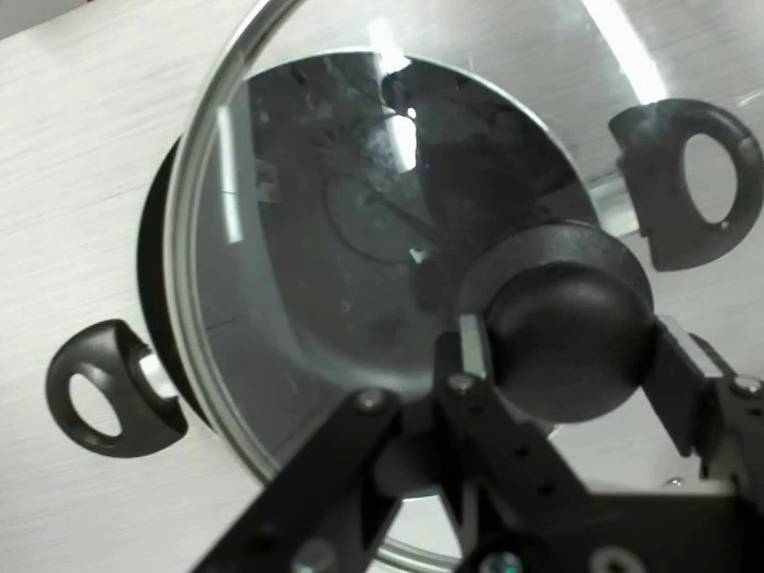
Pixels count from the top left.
Query: How wide does the hand have to open to take the pot handle at x=99, y=355? Tell me briefly.
Result: Roughly 5.3 centimetres.
Query: Find the distance between the pot handle at x=99, y=355 and the camera. Tell me briefly.
Result: Roughly 31.1 centimetres.
Query: What is the longest dimension of the pot handle at x=99, y=355? Tell me briefly.
Result: 7.7 centimetres or so.
Query: Say the depth of the lid at x=411, y=128. Tell me briefly.
Result: It's about 18.9 centimetres away.
